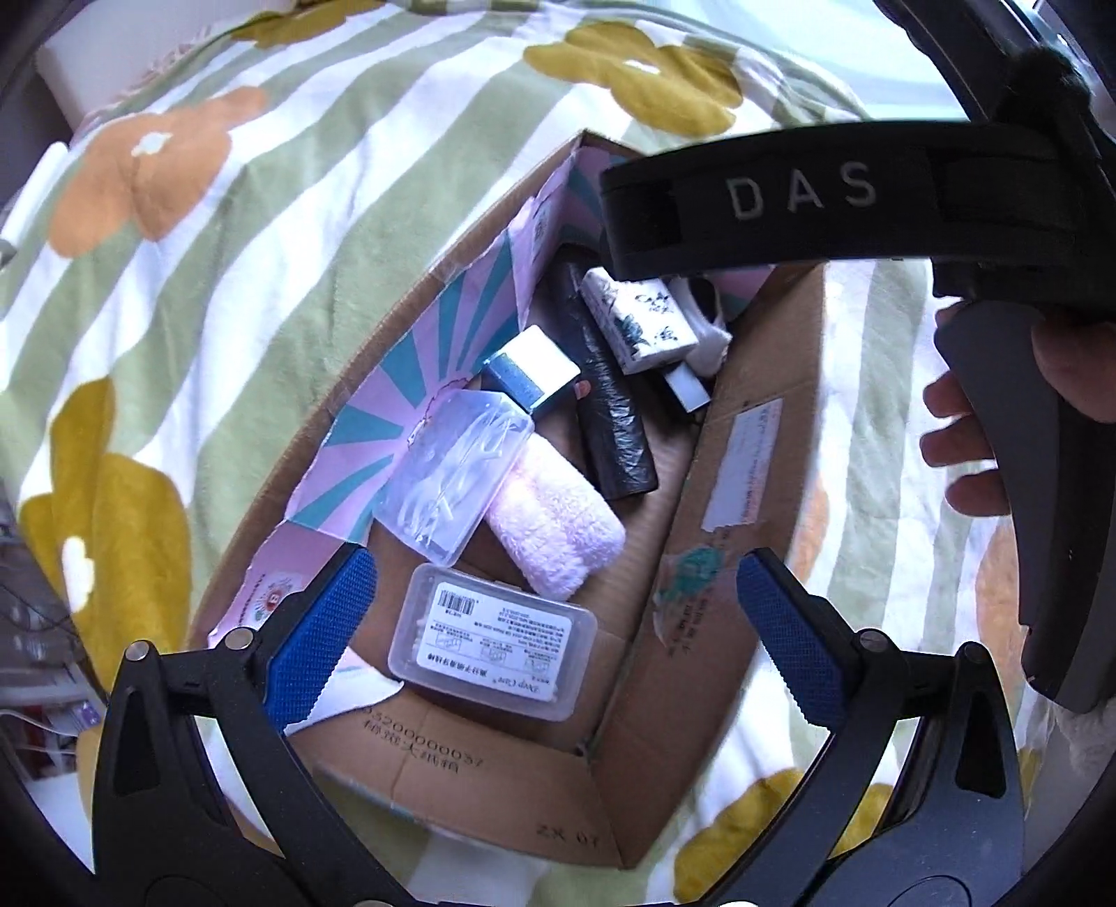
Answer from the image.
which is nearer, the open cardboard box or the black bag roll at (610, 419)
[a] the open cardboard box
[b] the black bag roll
a
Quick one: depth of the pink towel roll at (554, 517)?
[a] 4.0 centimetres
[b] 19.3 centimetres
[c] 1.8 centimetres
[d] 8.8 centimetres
b
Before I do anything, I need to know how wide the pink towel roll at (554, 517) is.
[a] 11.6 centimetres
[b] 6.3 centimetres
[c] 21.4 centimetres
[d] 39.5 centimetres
b
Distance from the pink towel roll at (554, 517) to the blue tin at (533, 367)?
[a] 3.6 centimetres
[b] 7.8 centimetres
b
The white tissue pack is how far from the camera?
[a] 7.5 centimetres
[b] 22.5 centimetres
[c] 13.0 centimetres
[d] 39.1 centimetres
b
